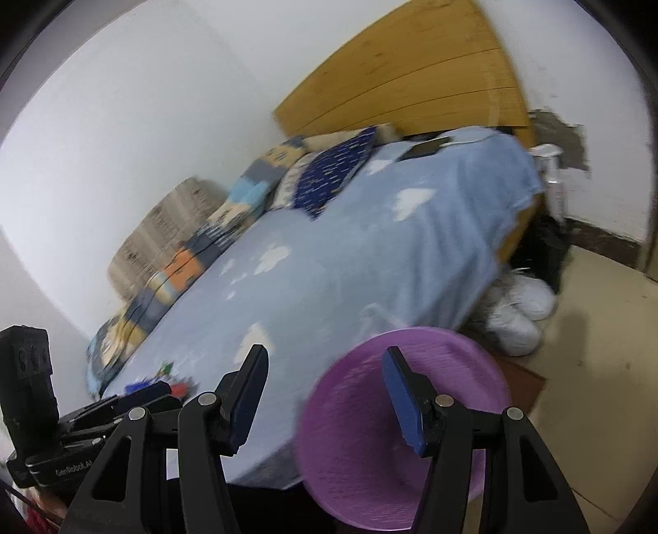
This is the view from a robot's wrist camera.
[request] The spot at (408, 309) and the spot at (239, 110): which is further from the camera?
[1] the spot at (239, 110)
[2] the spot at (408, 309)
[reply] [1] the spot at (239, 110)
[request] Which lies at the greater depth: the spot at (320, 246) or the spot at (306, 193)?
[1] the spot at (306, 193)
[2] the spot at (320, 246)
[reply] [1] the spot at (306, 193)
[request] How far are the spot at (320, 246) and the spot at (239, 110) from each other?
[1] 74.1 centimetres
[2] 43.2 centimetres
[3] 25.2 centimetres
[4] 127.2 centimetres
[reply] [4] 127.2 centimetres
[request] How much further away from here is the spot at (160, 247) than the spot at (347, 67)?
[1] 90.7 centimetres
[2] 51.4 centimetres
[3] 29.2 centimetres
[4] 159.9 centimetres
[reply] [2] 51.4 centimetres
[request] Using depth, how far is the spot at (229, 179) from the spot at (306, 193)?
[1] 82.5 centimetres
[2] 54.6 centimetres
[3] 36.1 centimetres
[4] 124.6 centimetres
[reply] [1] 82.5 centimetres
